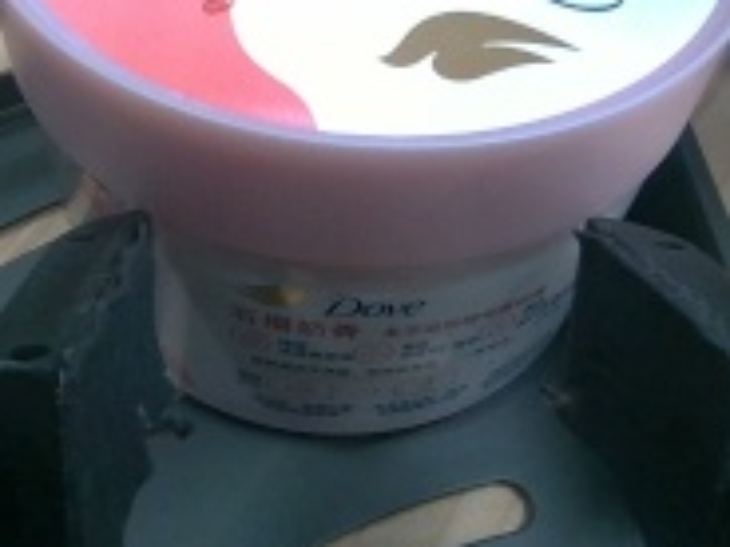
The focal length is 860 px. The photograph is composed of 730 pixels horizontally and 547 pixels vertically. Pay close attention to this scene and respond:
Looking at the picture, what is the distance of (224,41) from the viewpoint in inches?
3.52

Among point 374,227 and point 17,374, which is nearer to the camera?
point 17,374

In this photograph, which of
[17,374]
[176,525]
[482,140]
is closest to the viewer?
[17,374]

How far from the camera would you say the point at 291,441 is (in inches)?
5.52

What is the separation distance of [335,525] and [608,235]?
6.8 cm

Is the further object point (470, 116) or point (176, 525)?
point (176, 525)

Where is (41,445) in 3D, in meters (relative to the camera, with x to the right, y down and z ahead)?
(-0.026, 0.014, 0.068)

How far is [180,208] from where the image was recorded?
0.087 metres

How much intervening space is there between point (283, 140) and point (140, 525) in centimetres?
7.4

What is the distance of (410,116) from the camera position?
3.42 inches

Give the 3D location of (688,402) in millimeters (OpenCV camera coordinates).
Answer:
(28, 11, 78)

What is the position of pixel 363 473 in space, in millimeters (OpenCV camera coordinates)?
(-1, 32, 139)

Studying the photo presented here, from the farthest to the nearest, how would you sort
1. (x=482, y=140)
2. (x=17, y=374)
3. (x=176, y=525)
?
(x=176, y=525)
(x=482, y=140)
(x=17, y=374)

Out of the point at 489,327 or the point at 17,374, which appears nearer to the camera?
the point at 17,374

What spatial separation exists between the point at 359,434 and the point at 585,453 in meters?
0.037

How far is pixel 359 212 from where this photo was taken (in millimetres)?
92

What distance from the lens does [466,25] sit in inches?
3.72

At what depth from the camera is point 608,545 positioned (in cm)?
13.7

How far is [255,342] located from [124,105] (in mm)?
33

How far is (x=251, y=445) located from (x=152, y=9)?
74 mm

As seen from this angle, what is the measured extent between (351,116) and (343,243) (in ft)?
0.052

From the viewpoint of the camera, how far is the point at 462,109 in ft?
0.289

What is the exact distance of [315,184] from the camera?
3.49 inches
